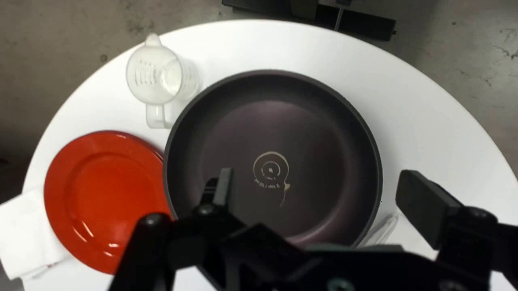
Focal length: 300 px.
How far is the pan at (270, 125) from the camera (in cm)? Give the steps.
Physical size: about 30.1 cm
Edge pixels: (171, 130), (381, 179)
Size in pixels = sqrt((381 - 171)^2 + (179 - 130)^2) = 216 px
Distance from the camera = focal length * physical size / size in pixels = 300 * 30.1 / 216 = 41.8 cm
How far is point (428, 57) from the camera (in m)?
1.126
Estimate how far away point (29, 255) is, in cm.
55.6
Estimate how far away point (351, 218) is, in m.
0.444
